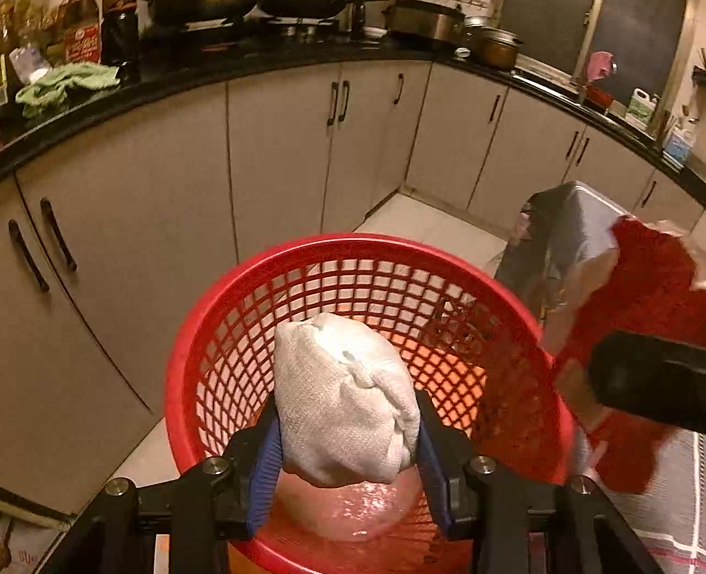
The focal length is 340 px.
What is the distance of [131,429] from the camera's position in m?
0.65

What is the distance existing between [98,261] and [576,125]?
5.389 feet

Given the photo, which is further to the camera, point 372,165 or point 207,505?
point 372,165

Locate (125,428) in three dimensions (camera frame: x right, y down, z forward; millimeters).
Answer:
(-550, 331, 632)

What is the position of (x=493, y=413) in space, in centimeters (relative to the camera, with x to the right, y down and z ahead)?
(9.4, 8.3, 20.2)

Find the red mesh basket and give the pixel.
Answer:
(254, 298)

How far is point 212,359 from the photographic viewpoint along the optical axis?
17.2 cm

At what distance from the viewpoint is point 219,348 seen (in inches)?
7.08

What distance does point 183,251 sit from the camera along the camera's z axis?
0.62 meters

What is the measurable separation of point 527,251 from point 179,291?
2.306ft

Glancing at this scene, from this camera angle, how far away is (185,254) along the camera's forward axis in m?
0.63

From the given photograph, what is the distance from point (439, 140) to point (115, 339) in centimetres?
152.3

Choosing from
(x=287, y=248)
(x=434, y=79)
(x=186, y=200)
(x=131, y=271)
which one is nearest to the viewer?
(x=287, y=248)

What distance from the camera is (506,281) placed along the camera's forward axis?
0.62m

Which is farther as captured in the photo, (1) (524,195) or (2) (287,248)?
(1) (524,195)

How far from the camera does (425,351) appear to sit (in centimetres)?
25.9

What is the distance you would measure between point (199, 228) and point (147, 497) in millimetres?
655

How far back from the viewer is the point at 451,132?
1.44 m
